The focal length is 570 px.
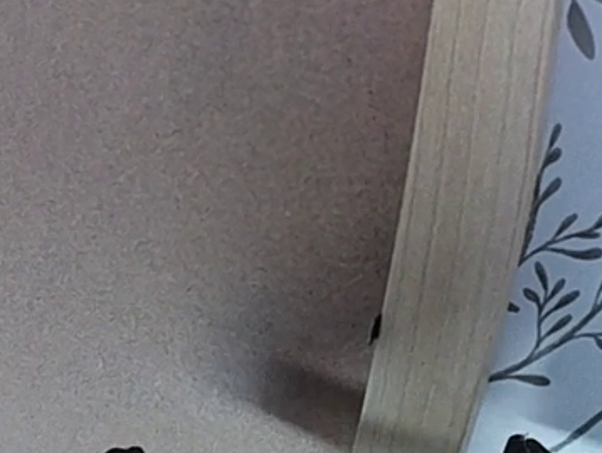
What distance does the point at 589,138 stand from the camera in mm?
94

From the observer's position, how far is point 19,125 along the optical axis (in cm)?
13.5

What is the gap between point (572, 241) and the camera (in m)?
0.098

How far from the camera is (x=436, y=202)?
8.5 cm

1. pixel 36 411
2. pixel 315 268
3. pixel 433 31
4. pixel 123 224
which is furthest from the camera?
pixel 36 411

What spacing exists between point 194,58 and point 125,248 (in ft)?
0.146

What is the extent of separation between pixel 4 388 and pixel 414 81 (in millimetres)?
152

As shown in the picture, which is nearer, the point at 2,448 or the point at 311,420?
the point at 311,420

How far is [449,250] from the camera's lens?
3.34 inches

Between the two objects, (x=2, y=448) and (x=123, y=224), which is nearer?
(x=123, y=224)

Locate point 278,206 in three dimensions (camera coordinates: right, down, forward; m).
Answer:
(-0.004, -0.004, 0.102)

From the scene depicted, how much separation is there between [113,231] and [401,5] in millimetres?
78

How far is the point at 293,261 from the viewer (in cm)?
10.3

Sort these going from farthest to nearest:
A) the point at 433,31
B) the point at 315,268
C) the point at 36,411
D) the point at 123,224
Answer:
the point at 36,411
the point at 123,224
the point at 315,268
the point at 433,31

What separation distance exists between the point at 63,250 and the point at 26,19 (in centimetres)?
6.0

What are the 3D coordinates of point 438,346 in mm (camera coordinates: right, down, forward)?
(22, 19, 88)

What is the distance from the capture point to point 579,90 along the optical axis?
0.306 feet

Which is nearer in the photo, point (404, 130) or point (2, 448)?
point (404, 130)

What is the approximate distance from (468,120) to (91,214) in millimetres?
87

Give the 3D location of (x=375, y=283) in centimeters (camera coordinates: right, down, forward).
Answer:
(1.3, 1.0, 9.6)

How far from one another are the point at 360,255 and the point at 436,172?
21 millimetres

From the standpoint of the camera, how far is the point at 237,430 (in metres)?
0.115

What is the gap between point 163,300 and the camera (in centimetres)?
11.9
